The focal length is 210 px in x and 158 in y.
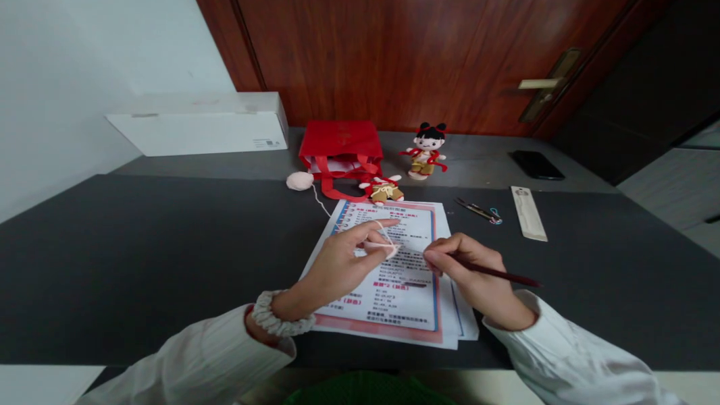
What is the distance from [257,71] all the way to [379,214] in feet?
2.24

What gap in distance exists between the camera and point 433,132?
17.07 inches

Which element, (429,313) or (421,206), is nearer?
(429,313)

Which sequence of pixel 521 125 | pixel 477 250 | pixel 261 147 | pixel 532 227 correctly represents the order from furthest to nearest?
pixel 521 125 → pixel 261 147 → pixel 532 227 → pixel 477 250

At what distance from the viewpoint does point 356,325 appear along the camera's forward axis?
0.25 meters

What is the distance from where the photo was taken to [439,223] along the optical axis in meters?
0.39

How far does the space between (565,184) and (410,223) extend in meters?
0.43

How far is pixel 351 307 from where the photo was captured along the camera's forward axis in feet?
0.87

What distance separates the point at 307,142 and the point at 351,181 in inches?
5.99

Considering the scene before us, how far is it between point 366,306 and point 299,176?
0.33 m

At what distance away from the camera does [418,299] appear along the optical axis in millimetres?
272

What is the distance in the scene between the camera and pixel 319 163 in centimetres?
45.4

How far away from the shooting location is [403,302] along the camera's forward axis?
27.0 cm

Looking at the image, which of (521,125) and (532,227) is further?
(521,125)

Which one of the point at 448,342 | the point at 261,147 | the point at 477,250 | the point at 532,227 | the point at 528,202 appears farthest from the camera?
the point at 261,147

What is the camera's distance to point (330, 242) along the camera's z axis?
21.3cm

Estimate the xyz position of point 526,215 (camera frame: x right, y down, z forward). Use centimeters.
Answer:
(33.2, 3.4, 40.6)

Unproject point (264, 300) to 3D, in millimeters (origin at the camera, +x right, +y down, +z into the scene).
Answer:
(-85, 117, 193)

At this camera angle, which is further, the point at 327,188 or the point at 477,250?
the point at 327,188

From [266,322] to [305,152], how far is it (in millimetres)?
407

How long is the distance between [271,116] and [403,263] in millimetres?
527

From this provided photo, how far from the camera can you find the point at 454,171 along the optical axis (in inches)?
22.12

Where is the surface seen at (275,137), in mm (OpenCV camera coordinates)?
(-219, -226, 585)
